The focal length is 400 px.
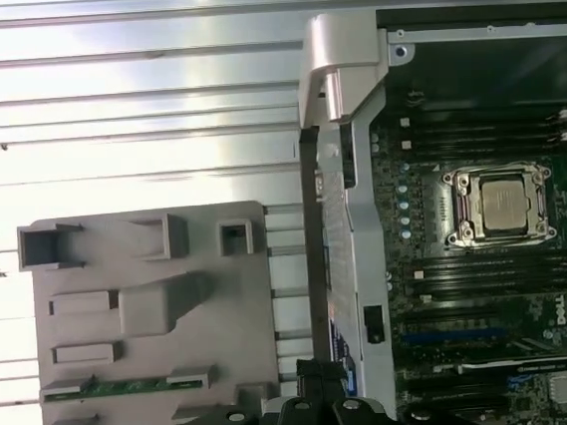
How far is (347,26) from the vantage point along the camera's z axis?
0.702ft

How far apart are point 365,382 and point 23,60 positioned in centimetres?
41.8

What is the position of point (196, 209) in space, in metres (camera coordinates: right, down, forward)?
(-0.080, -0.003, 0.368)

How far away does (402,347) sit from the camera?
13.61 inches

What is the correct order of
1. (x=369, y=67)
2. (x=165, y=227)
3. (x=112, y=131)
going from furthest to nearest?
(x=112, y=131)
(x=165, y=227)
(x=369, y=67)

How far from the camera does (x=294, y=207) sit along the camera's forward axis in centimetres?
37.5

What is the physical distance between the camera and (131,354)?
0.357m

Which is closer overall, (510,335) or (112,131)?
(510,335)

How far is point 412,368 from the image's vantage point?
34.4 centimetres

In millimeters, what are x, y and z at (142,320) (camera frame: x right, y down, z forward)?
(-81, 62, 226)

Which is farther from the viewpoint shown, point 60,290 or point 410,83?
point 60,290

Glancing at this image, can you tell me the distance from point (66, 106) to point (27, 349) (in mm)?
232

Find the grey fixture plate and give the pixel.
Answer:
(157, 271)

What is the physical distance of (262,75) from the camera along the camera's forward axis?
0.384 metres

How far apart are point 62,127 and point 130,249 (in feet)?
0.446

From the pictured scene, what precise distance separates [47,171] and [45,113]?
5.6 centimetres

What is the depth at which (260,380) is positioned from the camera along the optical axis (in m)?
0.357

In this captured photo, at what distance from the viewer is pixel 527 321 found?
0.349m
